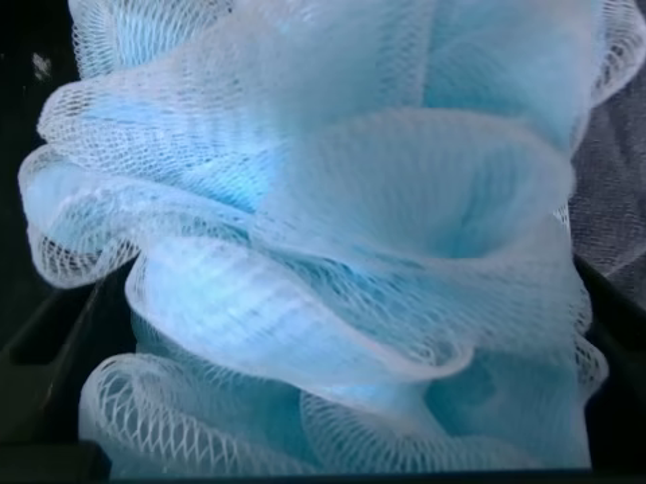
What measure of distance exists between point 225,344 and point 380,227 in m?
0.034

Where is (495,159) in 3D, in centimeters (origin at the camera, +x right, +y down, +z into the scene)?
(2.9, -1.4, 7.6)

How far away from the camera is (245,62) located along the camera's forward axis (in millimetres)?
75

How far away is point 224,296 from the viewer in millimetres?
75

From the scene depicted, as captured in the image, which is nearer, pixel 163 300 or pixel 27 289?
pixel 163 300

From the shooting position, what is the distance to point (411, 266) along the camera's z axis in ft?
0.259

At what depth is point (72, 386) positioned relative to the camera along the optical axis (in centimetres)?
6.9

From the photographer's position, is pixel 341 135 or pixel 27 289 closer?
pixel 341 135

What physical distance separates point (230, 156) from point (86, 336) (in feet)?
0.137

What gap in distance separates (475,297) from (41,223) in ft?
0.261

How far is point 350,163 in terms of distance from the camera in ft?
0.252

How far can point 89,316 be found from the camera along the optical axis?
7.7 centimetres

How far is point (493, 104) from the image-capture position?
82 mm

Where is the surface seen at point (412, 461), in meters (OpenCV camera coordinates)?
(0.014, 0.036, 0.072)

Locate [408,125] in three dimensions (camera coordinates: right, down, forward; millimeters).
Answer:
(15, -20, 77)

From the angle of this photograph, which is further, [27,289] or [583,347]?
[27,289]

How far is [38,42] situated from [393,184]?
0.101 metres

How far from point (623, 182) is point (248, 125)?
114 mm

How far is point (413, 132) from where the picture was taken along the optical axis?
7.7cm

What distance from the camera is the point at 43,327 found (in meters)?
0.075
